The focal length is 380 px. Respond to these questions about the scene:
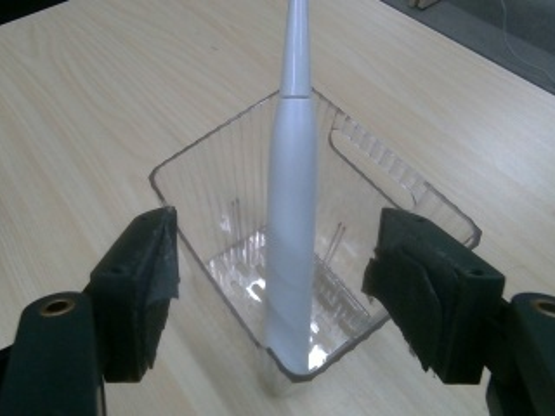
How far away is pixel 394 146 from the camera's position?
327mm

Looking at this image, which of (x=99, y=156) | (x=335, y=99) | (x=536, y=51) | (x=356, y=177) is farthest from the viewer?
(x=536, y=51)

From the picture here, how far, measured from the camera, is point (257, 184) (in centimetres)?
23.0

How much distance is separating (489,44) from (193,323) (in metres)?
1.696

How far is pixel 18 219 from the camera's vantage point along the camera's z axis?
0.862 feet

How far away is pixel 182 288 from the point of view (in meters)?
0.244

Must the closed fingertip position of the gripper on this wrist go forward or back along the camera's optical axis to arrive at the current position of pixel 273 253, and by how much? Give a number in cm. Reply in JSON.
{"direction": "forward", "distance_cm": 7.0}

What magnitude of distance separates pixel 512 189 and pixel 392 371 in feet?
0.585

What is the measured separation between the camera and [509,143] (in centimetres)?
33.8

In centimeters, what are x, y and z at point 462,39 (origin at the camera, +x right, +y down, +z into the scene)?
(70.9, -65.4, 152.4)

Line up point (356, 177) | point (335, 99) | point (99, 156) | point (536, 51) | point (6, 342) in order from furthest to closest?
point (536, 51) > point (335, 99) > point (99, 156) > point (6, 342) > point (356, 177)

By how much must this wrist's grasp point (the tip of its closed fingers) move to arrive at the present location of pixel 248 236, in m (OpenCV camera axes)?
(-0.019, 0.012, 0.153)

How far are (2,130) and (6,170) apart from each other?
4.8 centimetres

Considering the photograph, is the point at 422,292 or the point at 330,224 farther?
the point at 330,224

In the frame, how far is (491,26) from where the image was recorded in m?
1.580

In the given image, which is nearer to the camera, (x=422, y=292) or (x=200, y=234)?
(x=422, y=292)

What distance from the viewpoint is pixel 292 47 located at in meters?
0.172

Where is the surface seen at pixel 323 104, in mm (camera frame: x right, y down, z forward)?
(21, -49, 183)

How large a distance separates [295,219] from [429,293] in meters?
0.099

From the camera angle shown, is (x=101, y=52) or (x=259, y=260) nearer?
(x=259, y=260)

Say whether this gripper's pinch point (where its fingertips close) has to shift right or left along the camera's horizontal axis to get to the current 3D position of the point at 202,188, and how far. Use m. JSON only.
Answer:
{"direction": "left", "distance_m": 0.038}

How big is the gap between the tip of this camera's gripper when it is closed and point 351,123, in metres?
0.086

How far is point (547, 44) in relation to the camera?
5.033 feet

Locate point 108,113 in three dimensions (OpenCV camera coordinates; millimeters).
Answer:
(-153, -85, 326)

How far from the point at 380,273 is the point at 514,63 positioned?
1694 millimetres

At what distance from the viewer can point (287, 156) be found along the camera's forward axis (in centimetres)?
17.1

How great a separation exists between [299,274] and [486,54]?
1.622 meters
